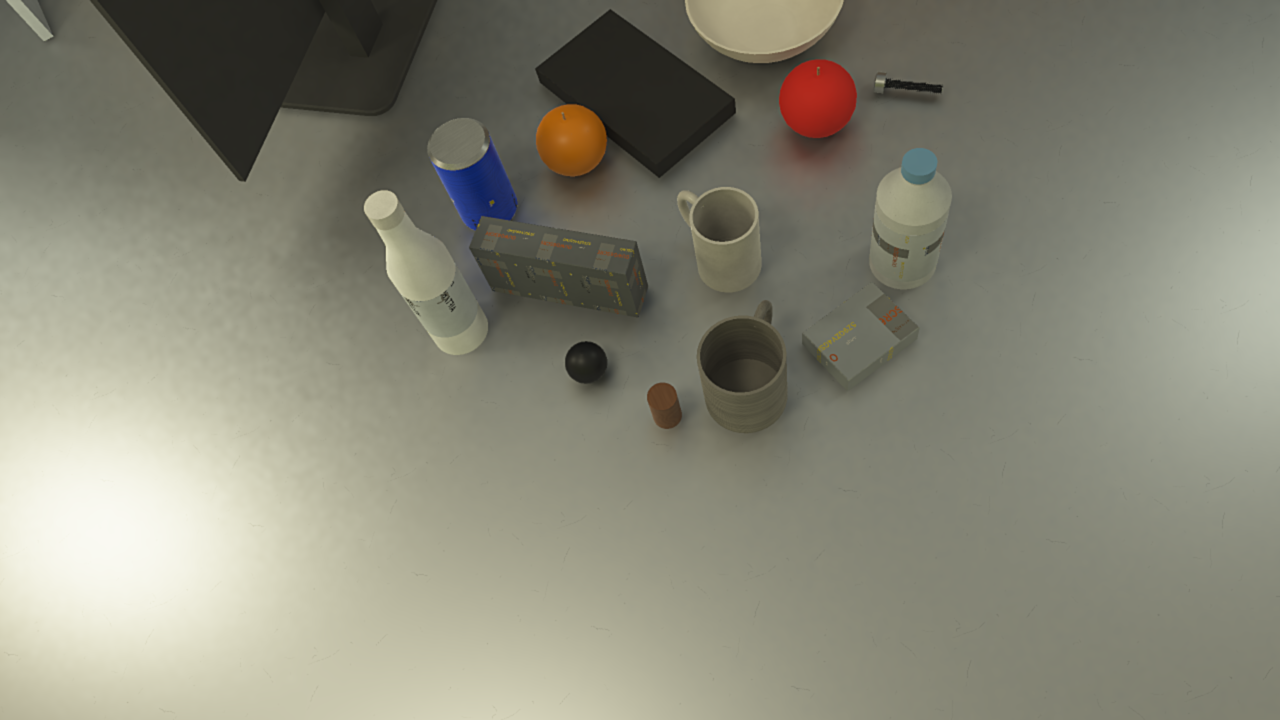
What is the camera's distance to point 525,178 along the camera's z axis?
3.774 feet

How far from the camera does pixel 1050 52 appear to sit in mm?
1124

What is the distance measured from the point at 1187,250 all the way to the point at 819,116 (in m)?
0.387

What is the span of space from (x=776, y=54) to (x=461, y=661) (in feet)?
2.340

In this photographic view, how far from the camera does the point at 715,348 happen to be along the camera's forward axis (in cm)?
96.4

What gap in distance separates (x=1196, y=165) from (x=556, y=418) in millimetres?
704

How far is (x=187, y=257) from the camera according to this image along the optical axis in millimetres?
1169

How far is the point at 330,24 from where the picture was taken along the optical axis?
4.237 feet

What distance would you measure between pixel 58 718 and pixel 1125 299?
1.093m

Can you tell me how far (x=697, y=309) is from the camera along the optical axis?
104.4cm

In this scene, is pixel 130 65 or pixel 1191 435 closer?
pixel 1191 435

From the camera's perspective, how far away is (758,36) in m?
1.189

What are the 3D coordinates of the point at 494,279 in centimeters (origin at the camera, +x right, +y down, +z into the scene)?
(-15.3, -8.5, 106.1)

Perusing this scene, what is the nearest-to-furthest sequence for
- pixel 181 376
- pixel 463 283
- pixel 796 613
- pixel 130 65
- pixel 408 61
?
pixel 796 613 → pixel 463 283 → pixel 181 376 → pixel 408 61 → pixel 130 65

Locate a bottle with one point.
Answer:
(427, 278)

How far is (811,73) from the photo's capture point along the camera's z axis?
1.062 meters

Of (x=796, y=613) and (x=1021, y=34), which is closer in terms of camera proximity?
(x=796, y=613)

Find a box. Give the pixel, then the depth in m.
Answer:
(637, 91), 1.150 m

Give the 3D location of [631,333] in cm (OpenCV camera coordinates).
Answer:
(-0.9, -2.7, 104.2)
